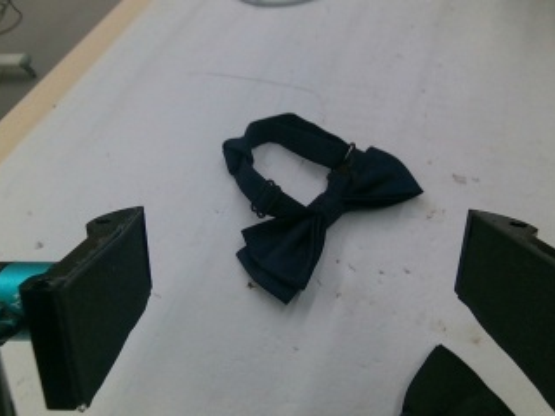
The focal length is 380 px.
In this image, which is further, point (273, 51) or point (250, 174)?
point (273, 51)

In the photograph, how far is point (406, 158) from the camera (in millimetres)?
256

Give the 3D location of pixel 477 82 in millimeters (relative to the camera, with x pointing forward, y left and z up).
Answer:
(284, -149, 94)

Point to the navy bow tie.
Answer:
(306,227)

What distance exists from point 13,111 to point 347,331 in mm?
386

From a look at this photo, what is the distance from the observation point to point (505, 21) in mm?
318

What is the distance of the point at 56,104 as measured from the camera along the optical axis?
1.112ft

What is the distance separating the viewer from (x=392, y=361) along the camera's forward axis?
0.626 feet

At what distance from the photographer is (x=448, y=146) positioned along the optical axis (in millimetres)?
256

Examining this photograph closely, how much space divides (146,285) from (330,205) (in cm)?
14.8

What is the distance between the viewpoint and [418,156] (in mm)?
255

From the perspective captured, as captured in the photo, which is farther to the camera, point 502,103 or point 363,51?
point 363,51

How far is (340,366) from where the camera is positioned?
0.631 ft

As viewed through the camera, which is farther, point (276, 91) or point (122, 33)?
point (122, 33)

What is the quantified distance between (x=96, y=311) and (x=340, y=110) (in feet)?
0.823

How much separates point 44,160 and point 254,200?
194 millimetres

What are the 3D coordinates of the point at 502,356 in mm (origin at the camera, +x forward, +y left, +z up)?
(186, -109, -72)

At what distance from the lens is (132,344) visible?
0.695 ft
